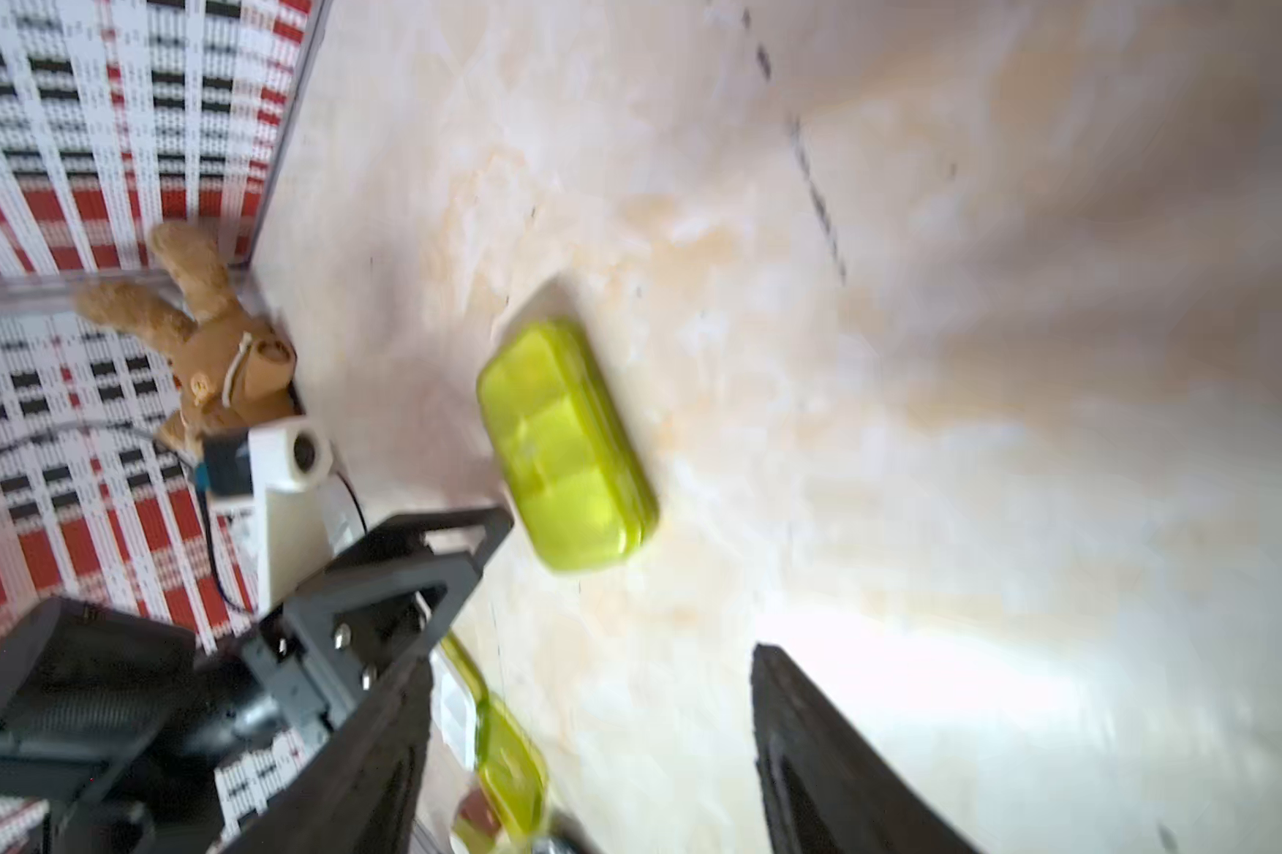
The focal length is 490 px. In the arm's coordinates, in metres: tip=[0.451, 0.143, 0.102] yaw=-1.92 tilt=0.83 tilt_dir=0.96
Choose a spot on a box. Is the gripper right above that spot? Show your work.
Box: pixel (565, 445)
Spot straight below the gripper: (800, 528)
Gap right in the picture ≈ -0.089 m
Gap up in the picture ≈ 0.008 m
Picture right, in the arm's axes = (cos(yaw), sin(yaw)) = (cos(-1.92), sin(-1.92)) = (-0.342, -0.940)
Picture up, in the arm's axes = (-sin(yaw), cos(yaw)) = (0.940, -0.342)
Move = gap right × picture right + gap up × picture up = -0.089 × (-0.342, -0.940) + 0.008 × (0.940, -0.342) = (0.038, 0.081) m
Target = tip + move = (0.451, 0.143) + (0.038, 0.081) = (0.489, 0.224) m
Length of the move = √(0.038² + 0.081²) = 0.089 m
Lined up (within 0.02 m)? 0.089 ≥ 0.02, so no
